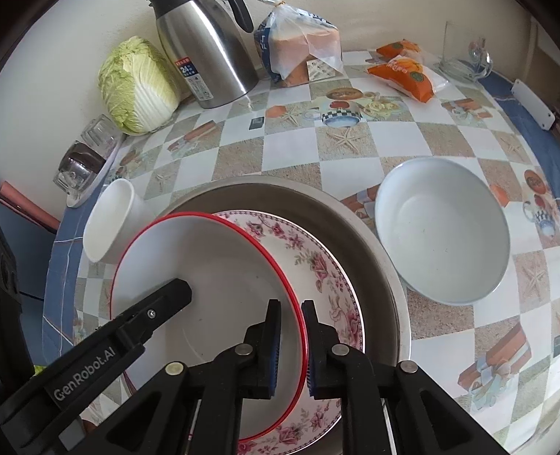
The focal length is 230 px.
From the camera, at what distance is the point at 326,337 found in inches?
3.09

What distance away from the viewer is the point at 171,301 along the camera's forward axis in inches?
4.80

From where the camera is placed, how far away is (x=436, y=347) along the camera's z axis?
13.1 centimetres

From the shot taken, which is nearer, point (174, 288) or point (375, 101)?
point (174, 288)

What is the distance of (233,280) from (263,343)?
0.067 m

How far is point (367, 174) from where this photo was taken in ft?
0.704

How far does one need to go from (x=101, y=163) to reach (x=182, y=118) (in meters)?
0.236

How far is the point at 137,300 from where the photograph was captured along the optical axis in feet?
0.372

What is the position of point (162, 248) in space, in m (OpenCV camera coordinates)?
(-0.070, 0.011, 0.119)

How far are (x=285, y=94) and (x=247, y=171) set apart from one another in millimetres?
160

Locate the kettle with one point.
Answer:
(205, 48)

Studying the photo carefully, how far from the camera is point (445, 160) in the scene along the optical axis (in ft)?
0.460

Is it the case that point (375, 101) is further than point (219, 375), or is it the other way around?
point (375, 101)

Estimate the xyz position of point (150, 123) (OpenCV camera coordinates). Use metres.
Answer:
(-0.255, -0.211, 0.356)

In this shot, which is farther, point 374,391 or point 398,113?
point 398,113

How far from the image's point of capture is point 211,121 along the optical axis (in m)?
0.337

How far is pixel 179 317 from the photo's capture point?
5.38 inches

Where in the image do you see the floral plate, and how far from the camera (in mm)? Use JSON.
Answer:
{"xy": [319, 267], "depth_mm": 140}

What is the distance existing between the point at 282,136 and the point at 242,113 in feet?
0.336
